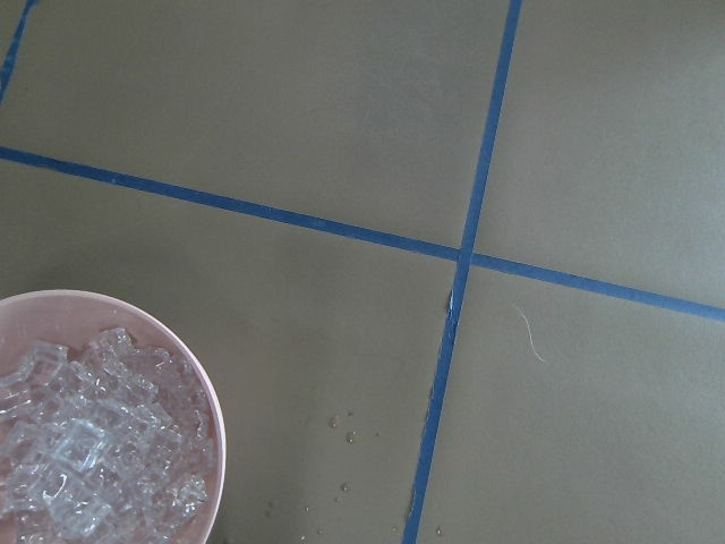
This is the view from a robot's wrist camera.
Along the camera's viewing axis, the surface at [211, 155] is 426 mm out.
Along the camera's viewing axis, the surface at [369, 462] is 395 mm out.
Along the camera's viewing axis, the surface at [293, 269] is 415 mm out.
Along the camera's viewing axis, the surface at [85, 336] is 367 mm out.
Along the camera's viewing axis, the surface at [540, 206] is 429 mm out.
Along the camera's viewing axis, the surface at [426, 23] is 451 mm out.
